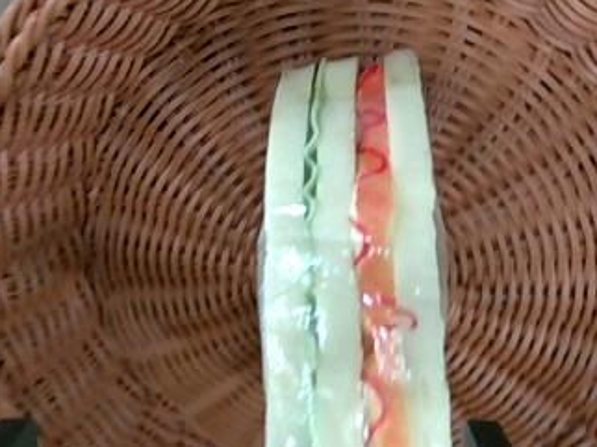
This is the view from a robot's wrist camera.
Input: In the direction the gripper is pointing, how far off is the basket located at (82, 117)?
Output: 115 millimetres.
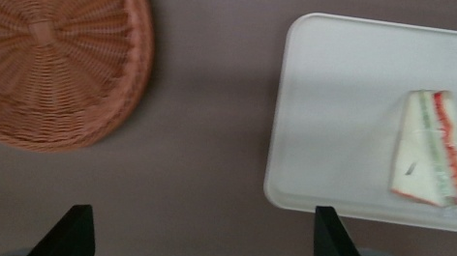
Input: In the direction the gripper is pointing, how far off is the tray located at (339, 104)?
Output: 323 millimetres.
